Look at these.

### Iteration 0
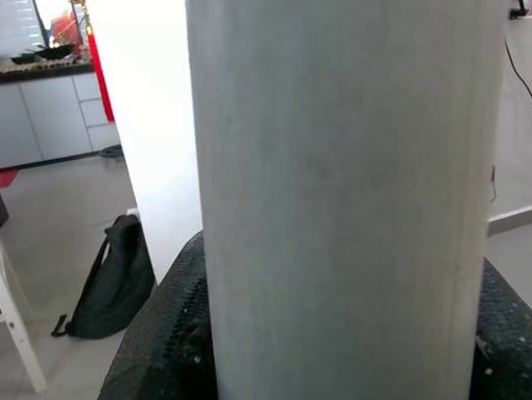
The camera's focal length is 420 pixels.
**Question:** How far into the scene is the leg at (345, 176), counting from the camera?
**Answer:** approx. 2.1 inches


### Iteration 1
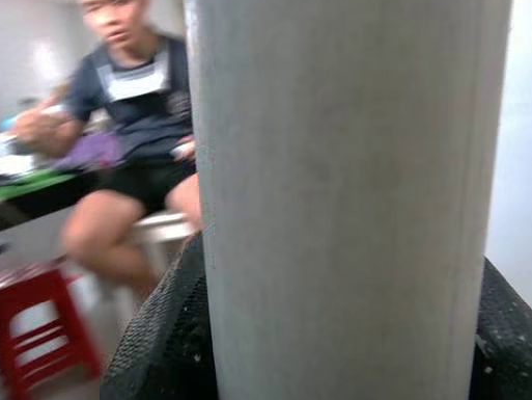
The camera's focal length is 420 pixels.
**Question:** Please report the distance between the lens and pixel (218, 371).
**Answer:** approx. 2.4 inches

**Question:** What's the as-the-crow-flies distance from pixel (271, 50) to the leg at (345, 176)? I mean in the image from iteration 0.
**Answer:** approx. 0.7 inches

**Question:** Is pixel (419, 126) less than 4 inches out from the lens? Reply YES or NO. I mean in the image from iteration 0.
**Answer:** YES

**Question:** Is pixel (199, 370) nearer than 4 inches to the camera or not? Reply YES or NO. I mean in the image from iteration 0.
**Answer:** YES

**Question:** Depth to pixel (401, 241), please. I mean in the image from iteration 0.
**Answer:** approx. 2.2 inches

